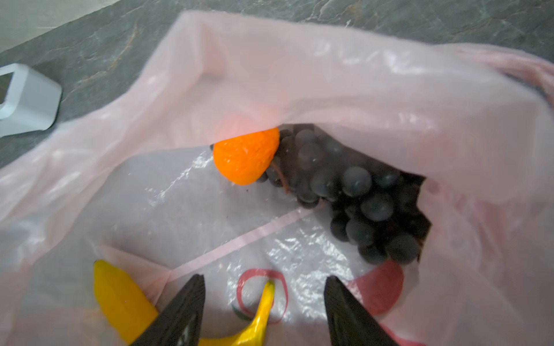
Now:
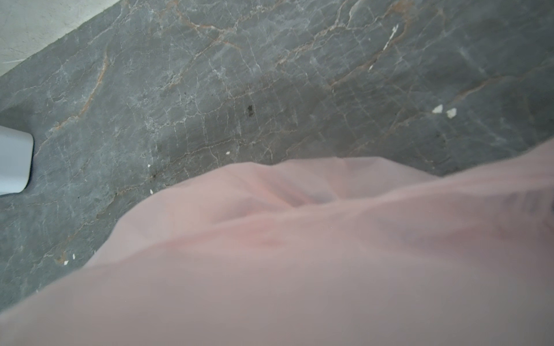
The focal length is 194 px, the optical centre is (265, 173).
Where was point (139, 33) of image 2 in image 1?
[166, 12]
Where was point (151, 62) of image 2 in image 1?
hidden
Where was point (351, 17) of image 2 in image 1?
[321, 13]
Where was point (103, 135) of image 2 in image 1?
[127, 86]
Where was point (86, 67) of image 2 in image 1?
[118, 34]
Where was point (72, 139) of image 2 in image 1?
[99, 88]
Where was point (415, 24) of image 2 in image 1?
[360, 20]
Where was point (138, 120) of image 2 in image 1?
hidden
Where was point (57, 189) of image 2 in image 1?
hidden
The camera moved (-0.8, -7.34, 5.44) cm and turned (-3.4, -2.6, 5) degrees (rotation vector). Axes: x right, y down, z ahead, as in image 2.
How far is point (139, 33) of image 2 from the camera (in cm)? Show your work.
In image 1: (166, 12)
Lens distortion: small, but non-square pixels can throw off triangulation
Depth ≈ 21.3 cm
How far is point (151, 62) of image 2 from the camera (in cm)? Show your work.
In image 1: hidden, so can't triangulate
Depth ≈ 20.3 cm
